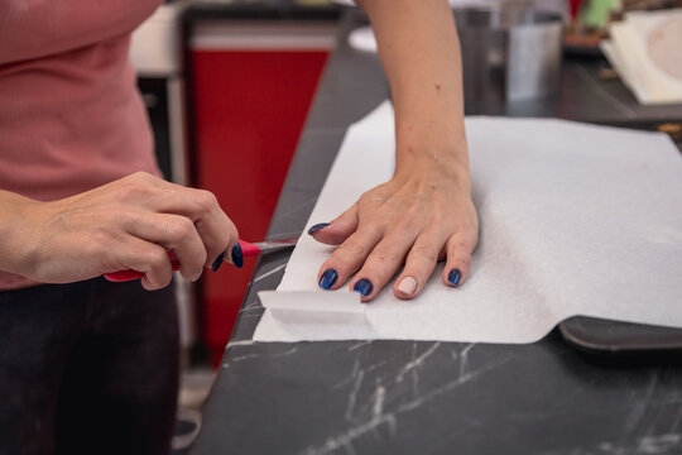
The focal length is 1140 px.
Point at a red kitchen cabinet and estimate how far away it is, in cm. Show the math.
Pixel: (246, 134)
Edges: (214, 362), (267, 20)
Size in the image = √((267 − 214)² + (362 − 20)²) = 346 px
True size ≈ 71.1 cm
Depth = focal length × true size ÷ size in the image = 1140 × 71.1 ÷ 346 = 234.3 cm
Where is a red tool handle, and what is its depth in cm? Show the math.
Pixel: (174, 263)
Edges: (106, 278), (258, 247)
Size in the image = √((258 − 106)² + (278 − 247)²) = 155 px
True size ≈ 13.1 cm
Depth = focal length × true size ÷ size in the image = 1140 × 13.1 ÷ 155 = 96.3 cm
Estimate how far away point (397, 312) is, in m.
0.890
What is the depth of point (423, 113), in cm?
108.9
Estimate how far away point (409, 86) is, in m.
1.113
